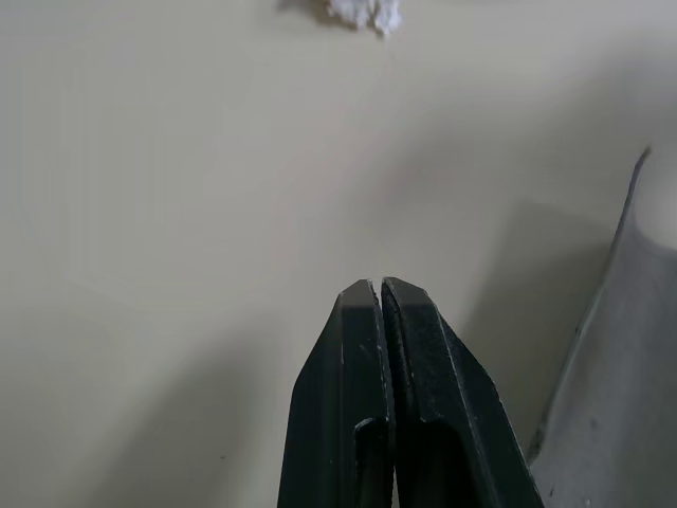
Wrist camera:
What's the spatial distance between the spot at pixel (x=465, y=290) and the spot at pixel (x=398, y=25) in centimetres?
approximately 18.5 cm
What's the range from the camera to the spot at pixel (x=219, y=365) in centimetres?
approximately 13.9 cm
Estimate the camera's range to the spot at pixel (x=509, y=277). (Unit: centimetres)
approximately 16.1 cm
Tell me if the spot at pixel (x=398, y=25) is beyond 20 cm from the camera. Write 1 for yes and 0 for no.
1
What is the distance between the camera and the spot at pixel (x=618, y=357) in centimetres?
approximately 14.4 cm
I'm trying to figure out if the spot at pixel (x=672, y=252) or the spot at pixel (x=396, y=283) is closer to the camera. Which?
the spot at pixel (x=396, y=283)
